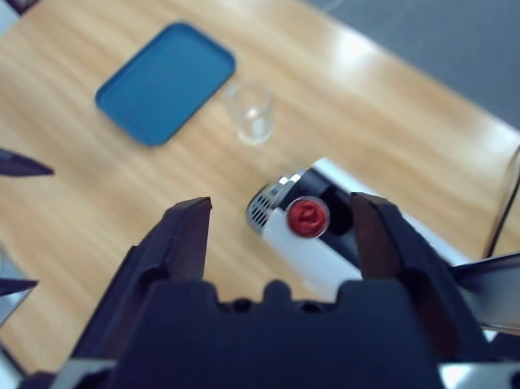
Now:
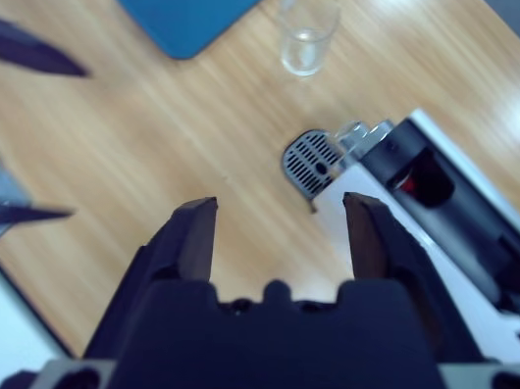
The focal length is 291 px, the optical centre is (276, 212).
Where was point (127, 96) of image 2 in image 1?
[111, 182]
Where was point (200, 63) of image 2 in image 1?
[171, 146]
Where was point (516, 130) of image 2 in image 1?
[450, 157]
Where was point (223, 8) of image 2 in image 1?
[185, 102]
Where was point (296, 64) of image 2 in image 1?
[250, 135]
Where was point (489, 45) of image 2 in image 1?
[409, 93]
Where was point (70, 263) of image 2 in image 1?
[65, 337]
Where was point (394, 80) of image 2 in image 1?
[334, 134]
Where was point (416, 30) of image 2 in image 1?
[345, 93]
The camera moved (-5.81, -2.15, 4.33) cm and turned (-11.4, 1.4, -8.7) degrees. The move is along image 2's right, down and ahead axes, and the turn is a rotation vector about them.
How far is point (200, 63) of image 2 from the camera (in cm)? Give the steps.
In image 1: (171, 146)
Lens distortion: small
Corrected for the turn = (171, 146) rotated by (11.4, -1.4, 8.7) degrees = (171, 63)
Shift in x = 171 − 200 = -29 px
Pixels from centre = 171 − 276 = -105 px
Depth = (focal length × move right − pixels from centre × move ahead) ÷ shift = (291 × (-5.81) − (-105) × 4.33) ÷ (-29) = (-1690.71 − (-454.65)) ÷ (-29) = -1236.06 ÷ (-29) = 42.6 cm
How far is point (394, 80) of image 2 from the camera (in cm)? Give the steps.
In image 1: (334, 134)
Lens distortion: small
Corrected for the turn = (334, 134) rotated by (11.4, -1.4, 8.7) degrees = (347, 79)
Shift in x = 347 − 394 = -47 px
Pixels from centre = 347 − 276 = 71 px
Depth = (focal length × move right − pixels from centre × move ahead) ÷ shift = (291 × (-5.81) − 71 × 4.33) ÷ (-47) = (-1690.71 − 307.43) ÷ (-47) = -1998.14 ÷ (-47) = 42.5 cm
